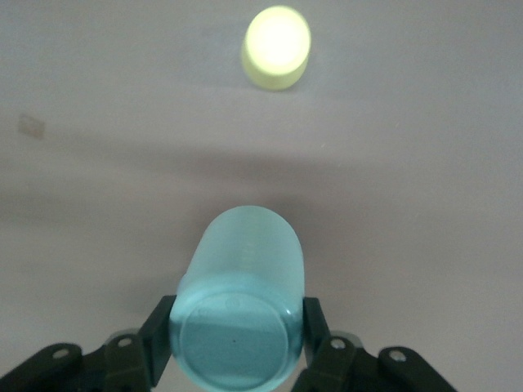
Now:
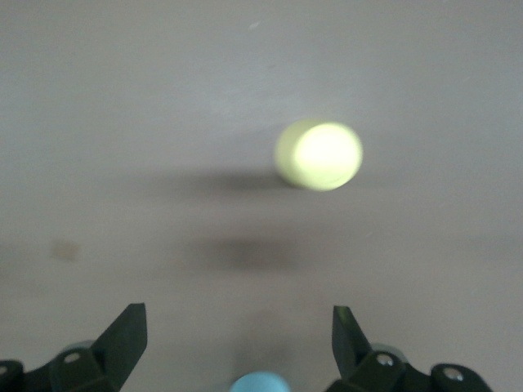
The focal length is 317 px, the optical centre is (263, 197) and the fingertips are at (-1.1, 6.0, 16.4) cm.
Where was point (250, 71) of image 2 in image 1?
out of view
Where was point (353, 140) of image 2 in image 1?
[301, 23]
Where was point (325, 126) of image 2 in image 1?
[276, 9]
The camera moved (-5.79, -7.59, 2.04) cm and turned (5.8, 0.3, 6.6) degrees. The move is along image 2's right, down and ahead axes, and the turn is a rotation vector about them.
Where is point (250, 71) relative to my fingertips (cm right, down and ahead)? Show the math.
Match in image 1: out of view, so can't triangulate
Depth by eye ≈ 33.2 cm
Right of the camera = (x - centre x) × depth / focal length = (250 - 263) × 33.2 / 317 = -1.4 cm
Down from the camera = (y - centre y) × depth / focal length = (71 - 197) × 33.2 / 317 = -13.2 cm
Offset = (right, down, depth) - fingertips = (-1.4, -13.2, 33.2) - (-1.1, 6.0, 16.4) = (-0.3, -19.2, 16.8) cm
Between the fingers? no
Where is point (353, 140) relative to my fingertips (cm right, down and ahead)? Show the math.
Match in image 1: (301, 23)
Lens distortion: small
With the camera's turn undone = (301, 23) rotated by (-5.8, -0.3, -6.6) degrees = (280, 60)
Parallax in y = 60 - 140 = -80 px
Pixels from centre = 60 - 197 = -137 px
Depth = (focal length × move down - pixels from centre × move ahead) / parallax = (317 × (-7.59) - (-137) × 2.04) / (-80) = (-2406.03 - (-279.48)) / (-80) = -2126.55 / (-80) = 26.6 cm
Right of the camera = (x - centre x) × depth / focal length = (353 - 263) × 26.6 / 317 = 7.6 cm
Down from the camera = (y - centre y) × depth / focal length = (140 - 197) × 26.6 / 317 = -4.8 cm
Offset = (right, down, depth) - fingertips = (7.6, -4.8, 26.6) - (-1.1, 6.0, 16.4) = (8.7, -10.8, 10.2) cm
Between the fingers? no
